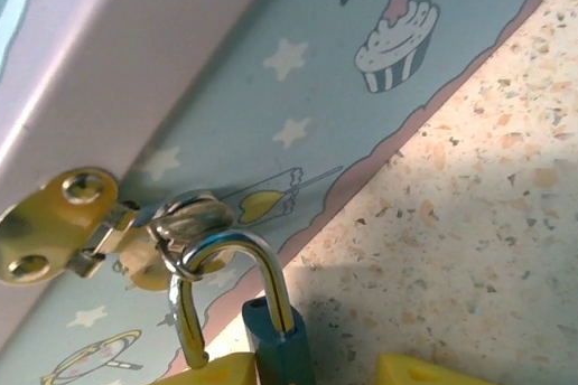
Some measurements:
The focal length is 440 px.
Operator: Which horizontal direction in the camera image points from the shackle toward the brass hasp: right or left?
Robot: left
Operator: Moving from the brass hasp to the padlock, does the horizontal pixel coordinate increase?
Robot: yes
